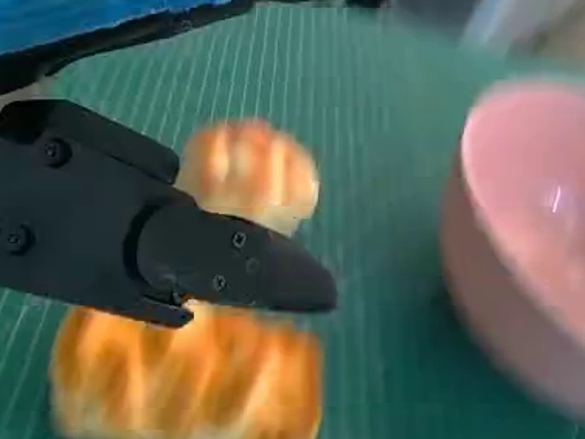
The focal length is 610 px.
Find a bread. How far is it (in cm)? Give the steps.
Position in the image: (247, 171)
Endpoints: (183, 149), (318, 191)
Size in pixels = √((318 - 183)² + (191 - 149)²) = 141 px
Physical size ≈ 7.3 cm
Depth = focal length · physical size / size in pixels = 610 · 7.3 / 141 = 31.6 cm
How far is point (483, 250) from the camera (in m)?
0.26
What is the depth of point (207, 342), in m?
0.22
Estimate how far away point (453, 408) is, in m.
0.30
